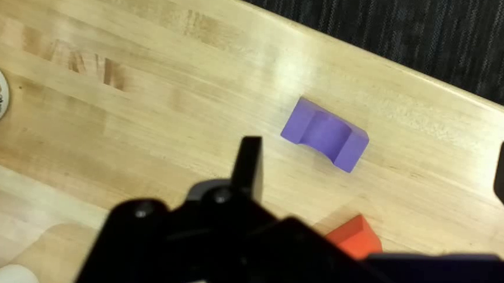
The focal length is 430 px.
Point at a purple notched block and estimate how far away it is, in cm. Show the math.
Pixel: (316, 129)
Edges: (290, 115), (361, 154)
Apparent size = sqrt((361 - 290)^2 + (154 - 115)^2) = 81 px
True size: about 7.6 cm
Depth = focal length * true size / apparent size = 430 * 7.6 / 81 = 40.3 cm
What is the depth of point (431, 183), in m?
0.434
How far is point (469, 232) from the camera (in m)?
0.439
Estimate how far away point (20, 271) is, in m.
0.481
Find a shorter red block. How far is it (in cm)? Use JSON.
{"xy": [353, 237], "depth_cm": 40.9}
